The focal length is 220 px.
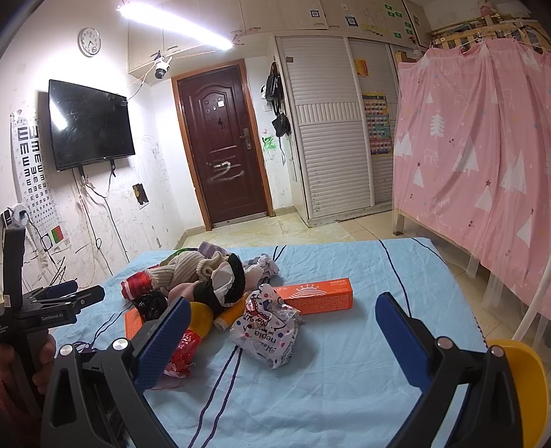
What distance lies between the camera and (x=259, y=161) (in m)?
2.623

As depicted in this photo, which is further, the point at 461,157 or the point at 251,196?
the point at 251,196

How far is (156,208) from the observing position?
2.064 m

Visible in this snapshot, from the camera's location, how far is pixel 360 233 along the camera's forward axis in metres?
2.000

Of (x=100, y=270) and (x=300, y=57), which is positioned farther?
(x=300, y=57)

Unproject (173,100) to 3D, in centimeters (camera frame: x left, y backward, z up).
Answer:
(125.5, -220.4, 152.8)

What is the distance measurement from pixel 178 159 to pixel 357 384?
2821mm

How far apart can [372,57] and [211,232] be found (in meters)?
2.883

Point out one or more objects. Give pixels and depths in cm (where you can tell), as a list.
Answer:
- yellow bowl [522,393]
- pink curtain [490,162]
- red wrapper [184,346]
- crumpled white printed wrapper [268,330]: 16.5 cm
- blue-covered table [316,404]: 12.0 cm
- long orange box [318,298]: 21.1 cm

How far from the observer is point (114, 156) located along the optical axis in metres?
1.271

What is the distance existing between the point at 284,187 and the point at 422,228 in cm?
170.8

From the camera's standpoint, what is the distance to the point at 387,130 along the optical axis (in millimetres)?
2118

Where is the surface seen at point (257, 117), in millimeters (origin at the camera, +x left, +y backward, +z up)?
(222, -2432, 1277)

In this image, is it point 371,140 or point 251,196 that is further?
point 251,196

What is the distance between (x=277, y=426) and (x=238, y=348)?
9.1cm

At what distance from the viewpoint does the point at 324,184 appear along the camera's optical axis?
86.57 inches

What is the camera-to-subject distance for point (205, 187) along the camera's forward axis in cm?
267.6

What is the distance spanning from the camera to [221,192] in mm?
2730
